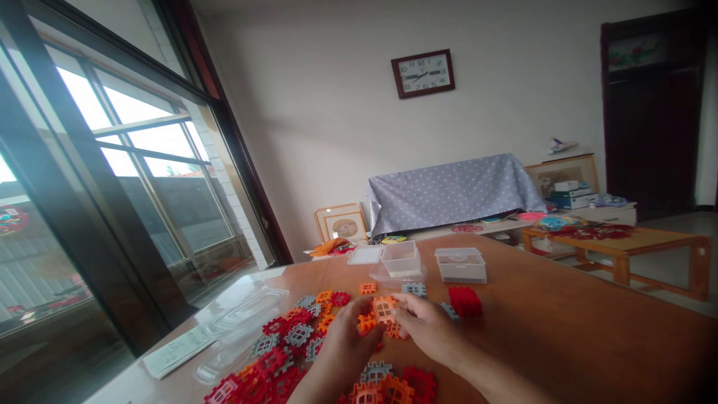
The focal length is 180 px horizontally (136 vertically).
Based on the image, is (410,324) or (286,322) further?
(286,322)

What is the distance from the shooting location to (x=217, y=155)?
1521 millimetres

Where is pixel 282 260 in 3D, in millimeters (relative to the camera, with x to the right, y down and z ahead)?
(-730, 657, 1678)

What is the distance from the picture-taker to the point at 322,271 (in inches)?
30.74

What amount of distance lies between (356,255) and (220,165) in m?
1.659

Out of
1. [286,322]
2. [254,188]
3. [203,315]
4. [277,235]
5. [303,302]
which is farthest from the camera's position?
[277,235]

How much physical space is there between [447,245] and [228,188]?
5.907ft

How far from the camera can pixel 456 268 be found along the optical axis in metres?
0.510

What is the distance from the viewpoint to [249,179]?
1494 millimetres

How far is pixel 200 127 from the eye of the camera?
4.700 feet

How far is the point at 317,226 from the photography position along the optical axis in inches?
73.20

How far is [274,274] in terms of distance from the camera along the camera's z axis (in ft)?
2.896

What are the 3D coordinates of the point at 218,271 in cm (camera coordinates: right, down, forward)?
(-143.9, 86.8, 181.3)

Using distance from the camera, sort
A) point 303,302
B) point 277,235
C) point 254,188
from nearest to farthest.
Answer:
point 303,302
point 254,188
point 277,235

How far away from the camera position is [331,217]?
5.954 feet

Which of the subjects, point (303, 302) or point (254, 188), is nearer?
point (303, 302)

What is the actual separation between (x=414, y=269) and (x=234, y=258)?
2.101 meters

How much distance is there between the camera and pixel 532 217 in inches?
59.32

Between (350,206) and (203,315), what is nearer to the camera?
(203,315)

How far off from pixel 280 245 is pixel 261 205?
1.703 feet

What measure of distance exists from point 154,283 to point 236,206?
1.018 metres

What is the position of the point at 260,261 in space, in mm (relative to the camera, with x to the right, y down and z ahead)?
(-994, 711, 1777)

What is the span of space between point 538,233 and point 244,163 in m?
2.451
